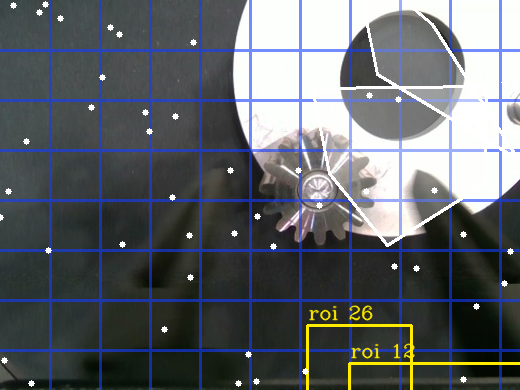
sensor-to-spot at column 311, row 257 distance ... 6.7 inches
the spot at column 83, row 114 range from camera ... 6.3 inches
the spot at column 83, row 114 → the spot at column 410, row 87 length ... 5.6 inches
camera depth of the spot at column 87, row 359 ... 2.6 inches
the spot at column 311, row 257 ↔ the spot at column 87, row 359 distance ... 4.6 inches
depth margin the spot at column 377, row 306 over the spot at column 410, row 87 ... 1.2 inches
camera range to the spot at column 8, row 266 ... 7.3 inches
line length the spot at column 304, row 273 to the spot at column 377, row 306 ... 1.6 inches
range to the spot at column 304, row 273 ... 6.8 inches
